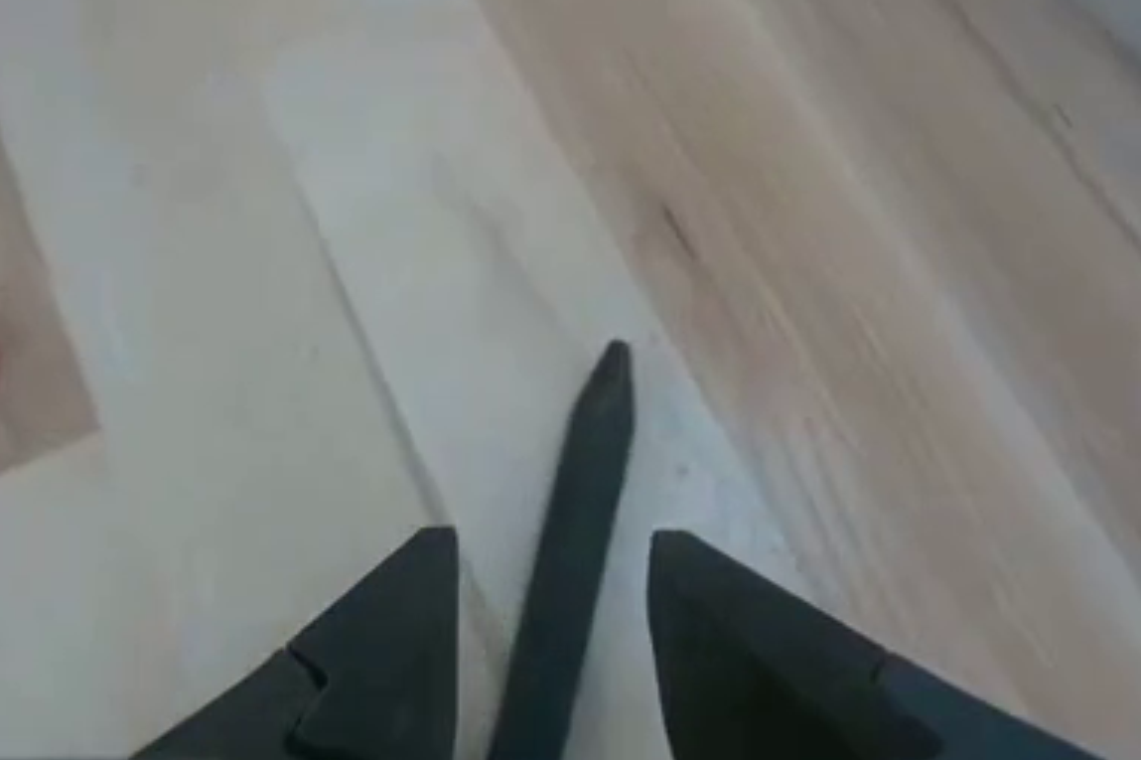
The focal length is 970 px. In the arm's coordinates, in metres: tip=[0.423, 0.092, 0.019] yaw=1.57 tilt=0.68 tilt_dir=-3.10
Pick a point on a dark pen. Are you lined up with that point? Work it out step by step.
Dark pen: pixel (549, 639)
Spot straight below the gripper: (547, 594)
Offset right in the picture ~ 0.000 m
Offset up in the picture ~ -0.006 m
Picture right, in the arm's axes = (cos(yaw), sin(yaw)) = (cos(1.57), sin(1.57)) = (0.001, 1.000)
Picture up, in the arm's axes = (-sin(yaw), cos(yaw)) = (-1.000, 0.001)
Move = offset right * picture right + offset up * picture up = 0.000 * (0.001, 1.000) + (-0.006) * (-1.000, 0.001) = (0.006, 0.000) m
New position = tip + move = (0.423, 0.092) + (0.006, 0.000) = (0.429, 0.092) m
Distance to move = sqrt(0.006**2 + 0.000**2) = 0.006 m
Lined up (within 0.02 m)? 0.006 < 0.02, so yes
